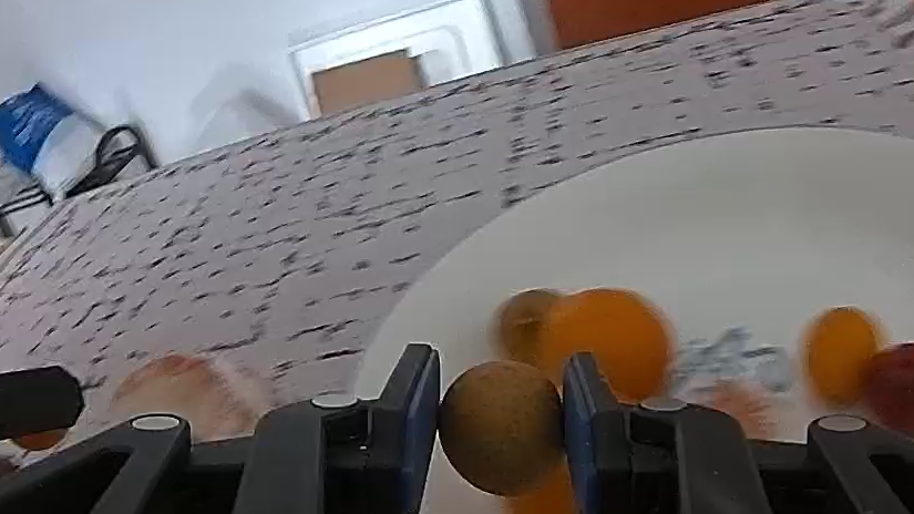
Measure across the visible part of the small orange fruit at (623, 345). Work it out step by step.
Physical size ≈ 3.7 cm
Endpoints: (543, 324), (670, 358)
Apparent size = √((670 − 543)² + (358 − 324)²) = 131 px
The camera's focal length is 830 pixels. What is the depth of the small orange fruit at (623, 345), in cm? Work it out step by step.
Distance from the camera = focal length × physical size ÷ apparent size = 830 × 3.7 ÷ 131 = 23.4 cm
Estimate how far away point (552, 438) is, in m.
0.120
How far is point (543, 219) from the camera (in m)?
0.295
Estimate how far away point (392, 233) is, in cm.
38.6
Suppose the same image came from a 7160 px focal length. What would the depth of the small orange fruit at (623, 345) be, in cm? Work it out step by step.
Distance from the camera = focal length × physical size ÷ apparent size = 7160 × 3.7 ÷ 131 = 202.2 cm
